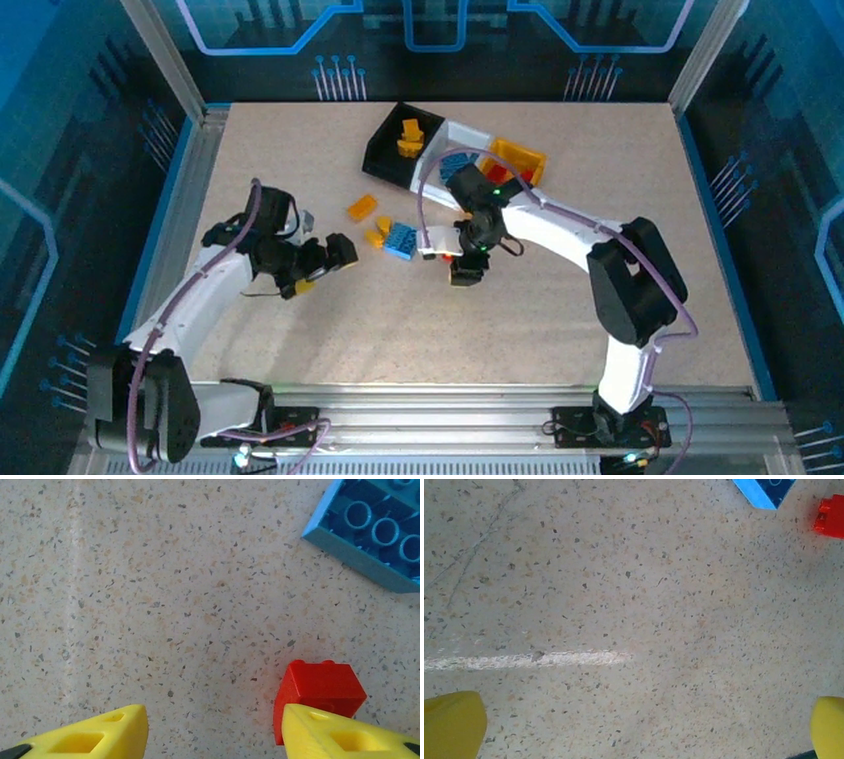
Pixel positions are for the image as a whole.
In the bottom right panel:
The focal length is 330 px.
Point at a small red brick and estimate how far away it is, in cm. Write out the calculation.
Pixel: (836, 517)
Edge pixels: (830, 537), (841, 495)
Span in pixels = √((841 − 830)² + (537 − 495)²) = 43 px
Real span ≈ 3.2 cm
Distance = focal length × real span ÷ span in pixels = 330 × 3.2 ÷ 43 = 24.6 cm
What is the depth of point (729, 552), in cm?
23.7
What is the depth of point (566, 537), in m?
0.173
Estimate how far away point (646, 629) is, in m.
0.219
